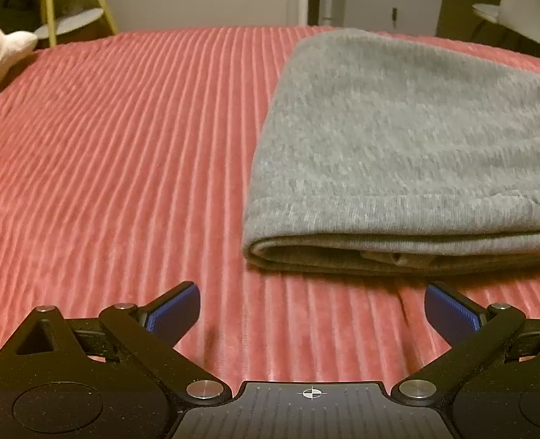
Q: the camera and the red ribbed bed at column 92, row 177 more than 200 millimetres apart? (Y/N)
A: Y.
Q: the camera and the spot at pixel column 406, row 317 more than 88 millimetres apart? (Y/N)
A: Y.
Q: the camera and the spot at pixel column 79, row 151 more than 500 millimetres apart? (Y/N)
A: N.
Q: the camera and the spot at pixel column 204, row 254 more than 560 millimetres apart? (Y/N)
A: N.
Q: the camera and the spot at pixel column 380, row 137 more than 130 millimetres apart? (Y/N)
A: Y.
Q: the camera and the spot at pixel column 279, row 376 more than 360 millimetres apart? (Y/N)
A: N.
